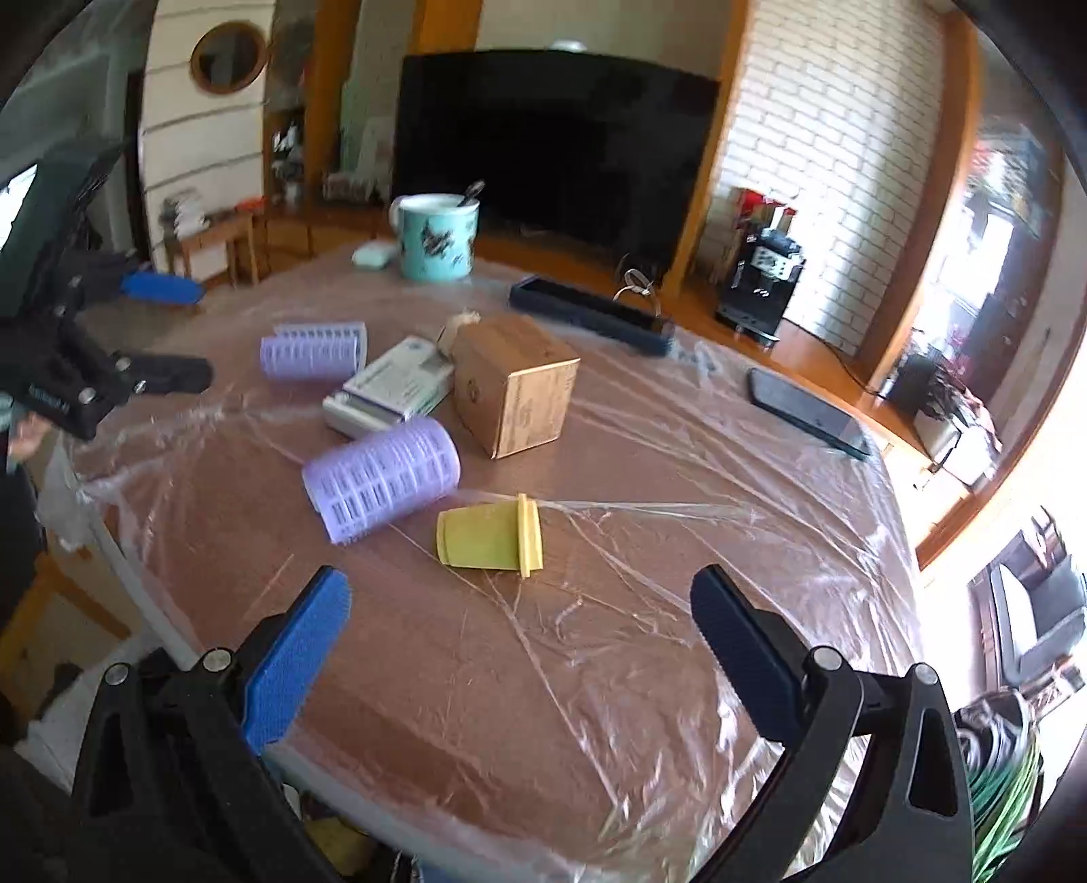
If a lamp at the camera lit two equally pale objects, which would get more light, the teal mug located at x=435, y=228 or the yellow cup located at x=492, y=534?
the yellow cup
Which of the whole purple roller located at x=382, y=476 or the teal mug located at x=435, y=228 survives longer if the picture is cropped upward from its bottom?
the teal mug
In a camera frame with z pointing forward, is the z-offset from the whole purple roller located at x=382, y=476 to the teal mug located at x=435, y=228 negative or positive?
positive
